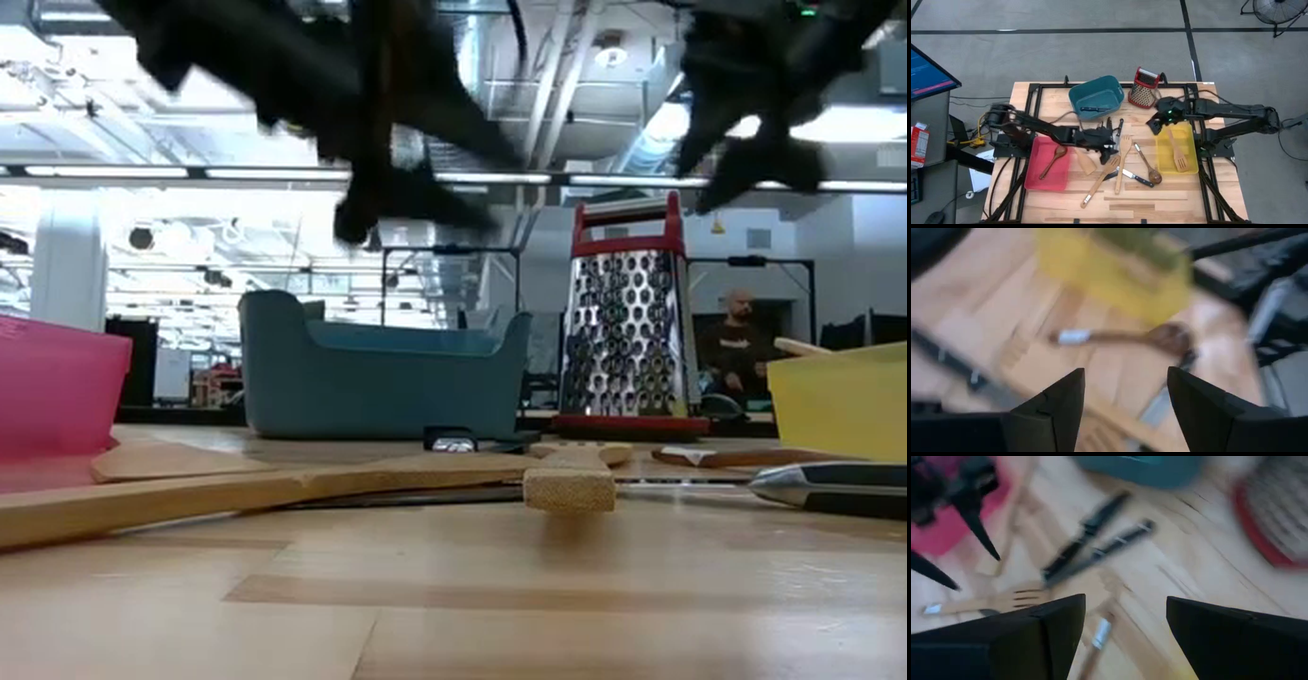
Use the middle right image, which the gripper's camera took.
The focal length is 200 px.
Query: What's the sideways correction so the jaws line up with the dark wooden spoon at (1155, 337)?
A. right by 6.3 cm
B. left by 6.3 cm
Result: A. right by 6.3 cm
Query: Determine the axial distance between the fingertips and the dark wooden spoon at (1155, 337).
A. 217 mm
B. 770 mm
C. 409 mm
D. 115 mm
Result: A. 217 mm
